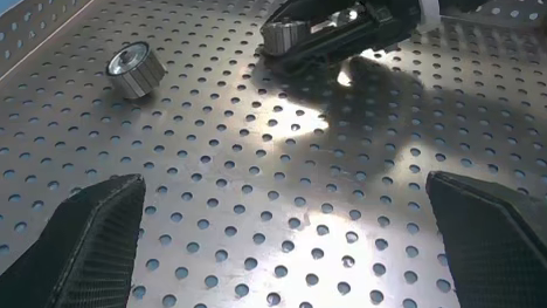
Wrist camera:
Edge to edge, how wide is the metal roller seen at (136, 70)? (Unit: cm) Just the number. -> 3.3
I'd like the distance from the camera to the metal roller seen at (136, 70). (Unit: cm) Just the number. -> 29.0
